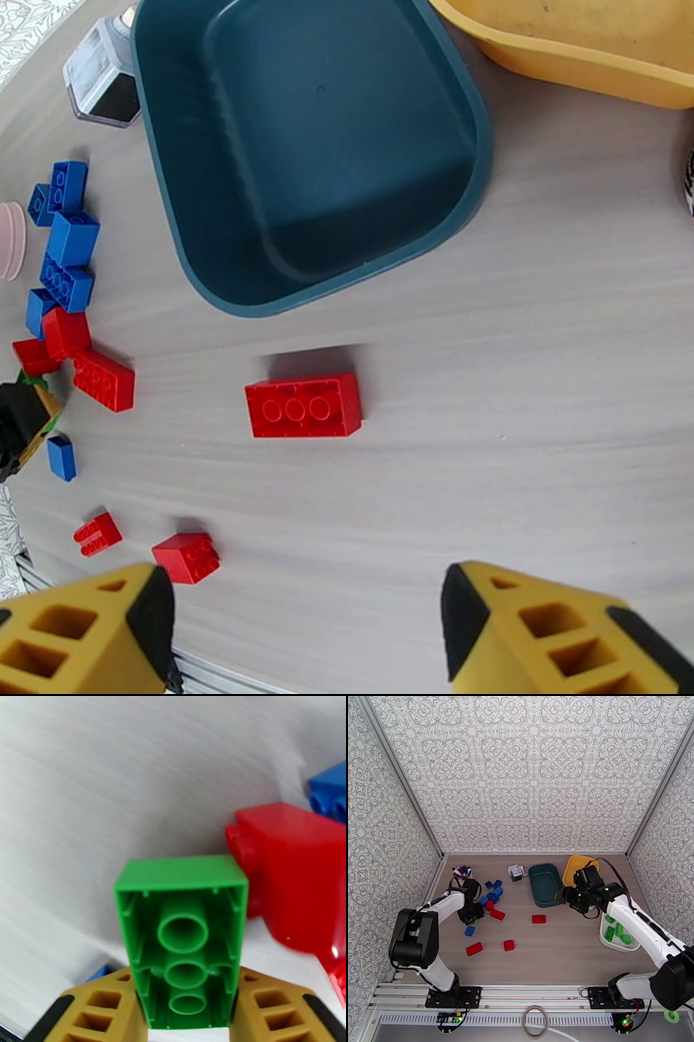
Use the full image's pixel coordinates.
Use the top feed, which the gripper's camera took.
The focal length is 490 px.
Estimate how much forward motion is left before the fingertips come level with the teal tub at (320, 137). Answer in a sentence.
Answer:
The remaining forward travel before the fingers are even with the teal tub at (320, 137) is 22.3 cm.
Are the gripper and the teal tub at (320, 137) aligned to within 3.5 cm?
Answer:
no
